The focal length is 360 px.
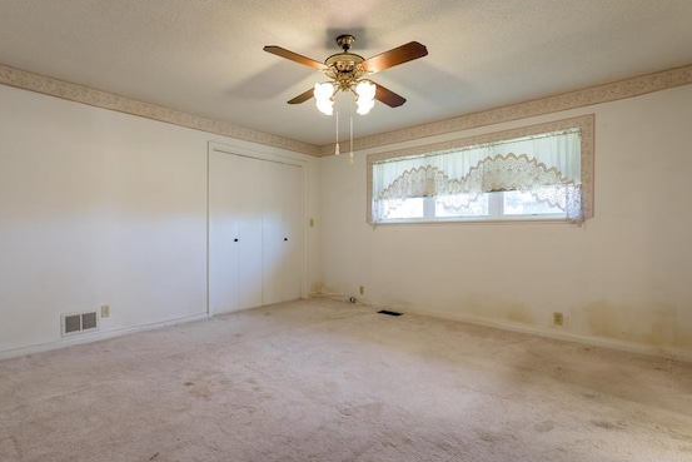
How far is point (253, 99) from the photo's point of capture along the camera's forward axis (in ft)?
12.0

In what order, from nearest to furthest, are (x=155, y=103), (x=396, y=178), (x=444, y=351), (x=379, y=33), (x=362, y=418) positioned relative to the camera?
(x=362, y=418)
(x=379, y=33)
(x=444, y=351)
(x=155, y=103)
(x=396, y=178)

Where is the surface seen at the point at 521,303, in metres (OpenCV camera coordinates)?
(1.85, 0.77, 3.88)

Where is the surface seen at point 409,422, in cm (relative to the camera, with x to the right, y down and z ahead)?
(36, 107, 201)

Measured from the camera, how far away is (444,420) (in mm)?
2047

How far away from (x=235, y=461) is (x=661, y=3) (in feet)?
11.2

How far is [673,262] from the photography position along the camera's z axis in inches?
123

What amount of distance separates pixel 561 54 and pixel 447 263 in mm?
2381

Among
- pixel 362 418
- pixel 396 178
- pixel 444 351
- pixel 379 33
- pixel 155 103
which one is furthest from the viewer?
pixel 396 178

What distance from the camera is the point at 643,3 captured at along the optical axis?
2.20 meters

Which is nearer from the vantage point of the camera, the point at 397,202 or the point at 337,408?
the point at 337,408

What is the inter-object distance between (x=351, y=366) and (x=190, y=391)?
1.18 meters

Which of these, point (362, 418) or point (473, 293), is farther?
point (473, 293)

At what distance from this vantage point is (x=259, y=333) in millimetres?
3685

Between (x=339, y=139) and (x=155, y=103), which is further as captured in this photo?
(x=339, y=139)

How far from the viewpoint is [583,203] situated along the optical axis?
3528mm

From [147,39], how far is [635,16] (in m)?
3.18

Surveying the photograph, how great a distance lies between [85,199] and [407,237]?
360cm

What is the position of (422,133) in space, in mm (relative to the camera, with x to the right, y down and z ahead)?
(961, -1234, 4637)

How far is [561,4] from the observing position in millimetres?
2198

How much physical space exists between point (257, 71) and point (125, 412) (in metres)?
2.64

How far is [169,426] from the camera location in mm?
1915

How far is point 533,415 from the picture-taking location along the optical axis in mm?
2118
